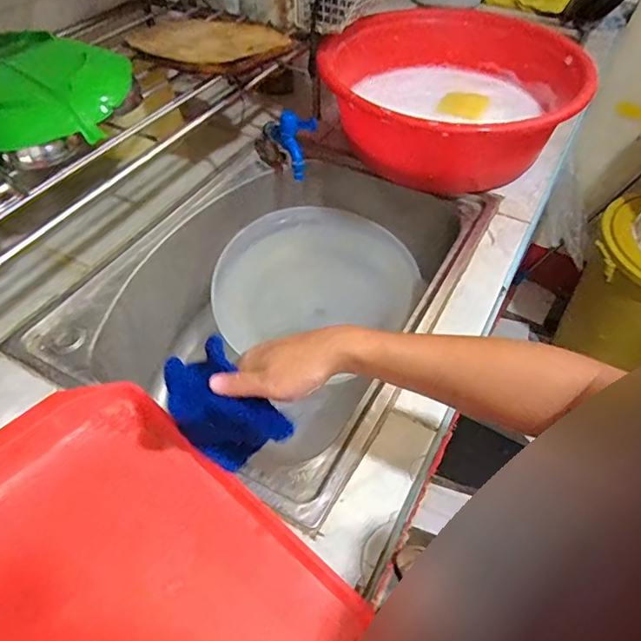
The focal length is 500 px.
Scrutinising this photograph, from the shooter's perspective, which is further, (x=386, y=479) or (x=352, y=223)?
(x=352, y=223)

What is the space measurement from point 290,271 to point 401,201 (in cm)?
22.9

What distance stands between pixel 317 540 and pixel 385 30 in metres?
0.89

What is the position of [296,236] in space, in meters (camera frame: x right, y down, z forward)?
(-0.043, -0.151, 0.909)

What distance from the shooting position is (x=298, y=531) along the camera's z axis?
474 mm

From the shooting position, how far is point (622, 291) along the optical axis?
1.30 metres

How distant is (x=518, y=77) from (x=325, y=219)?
0.46m

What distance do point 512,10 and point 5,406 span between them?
1.50 metres

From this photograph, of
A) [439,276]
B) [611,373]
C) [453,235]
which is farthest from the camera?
[453,235]

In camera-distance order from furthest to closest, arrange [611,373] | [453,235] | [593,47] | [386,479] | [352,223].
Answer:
1. [593,47]
2. [352,223]
3. [453,235]
4. [386,479]
5. [611,373]

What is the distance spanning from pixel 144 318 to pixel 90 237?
0.14 m

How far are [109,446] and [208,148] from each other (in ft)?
2.02

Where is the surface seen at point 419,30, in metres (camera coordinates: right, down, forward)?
(0.178, -0.524, 0.909)

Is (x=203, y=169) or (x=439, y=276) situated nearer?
(x=439, y=276)

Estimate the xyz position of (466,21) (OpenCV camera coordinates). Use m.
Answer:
(0.270, -0.552, 0.924)

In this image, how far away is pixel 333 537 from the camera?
1.560 ft

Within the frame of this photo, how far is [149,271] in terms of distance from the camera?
2.544 feet

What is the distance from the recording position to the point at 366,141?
31.22 inches

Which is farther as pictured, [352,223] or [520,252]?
[352,223]

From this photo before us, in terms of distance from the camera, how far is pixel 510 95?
93.9cm

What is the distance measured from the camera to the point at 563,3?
1283 millimetres

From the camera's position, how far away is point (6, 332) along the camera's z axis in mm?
640

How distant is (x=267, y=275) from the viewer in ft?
2.94
